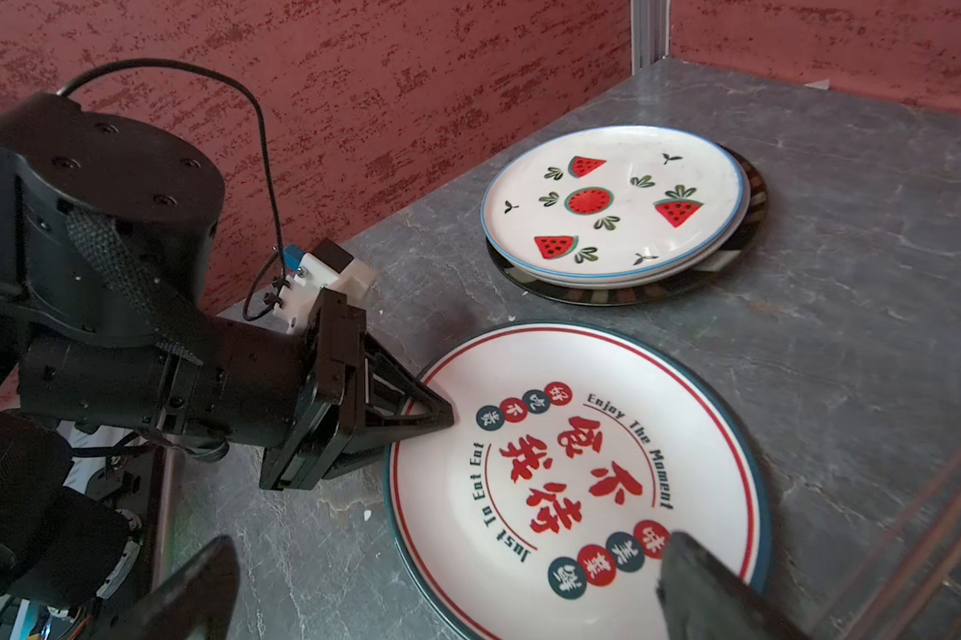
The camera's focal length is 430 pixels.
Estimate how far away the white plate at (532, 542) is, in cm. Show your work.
Actual span ~ 19.0 cm
Edges: (452, 625), (691, 375)
Apparent span = sqrt((691 - 452)**2 + (625 - 375)**2) = 346 px
Distance = focal length * actual span / apparent span = 430 * 19.0 / 346 = 23.6 cm
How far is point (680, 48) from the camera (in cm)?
59.2
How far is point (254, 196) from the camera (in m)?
0.528
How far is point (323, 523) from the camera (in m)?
0.299
